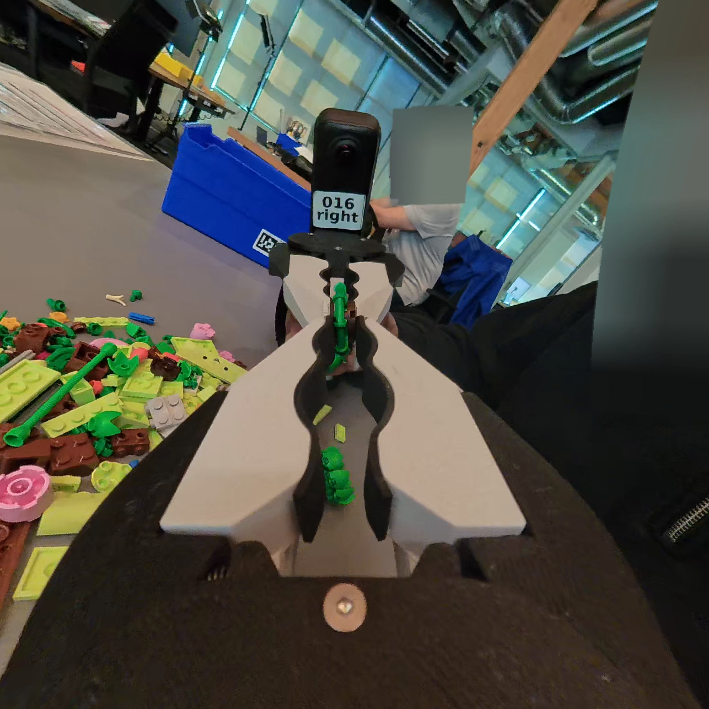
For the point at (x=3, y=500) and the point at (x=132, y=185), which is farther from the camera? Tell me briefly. The point at (x=132, y=185), I'd say.
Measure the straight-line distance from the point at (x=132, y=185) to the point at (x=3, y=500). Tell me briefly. roughly 18.2 inches
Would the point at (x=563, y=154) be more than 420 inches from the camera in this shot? No
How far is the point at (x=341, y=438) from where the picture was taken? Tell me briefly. The point at (x=341, y=438) sits about 11.1 inches away.
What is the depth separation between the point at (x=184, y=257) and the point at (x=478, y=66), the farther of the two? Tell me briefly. Estimated 140.9 inches.
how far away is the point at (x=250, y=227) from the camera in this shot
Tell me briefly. It's 18.8 inches away.
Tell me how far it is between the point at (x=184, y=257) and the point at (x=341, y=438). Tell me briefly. About 10.1 inches.
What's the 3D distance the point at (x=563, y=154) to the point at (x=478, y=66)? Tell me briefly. Around 62.1 inches, point to point.
